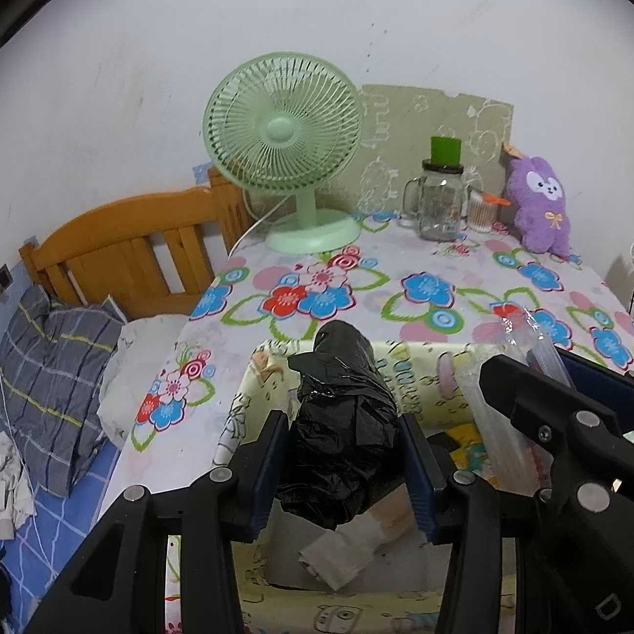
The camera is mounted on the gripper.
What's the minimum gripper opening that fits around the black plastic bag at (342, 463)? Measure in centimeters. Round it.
4 centimeters
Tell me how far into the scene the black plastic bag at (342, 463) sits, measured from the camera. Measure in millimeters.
98 millimeters
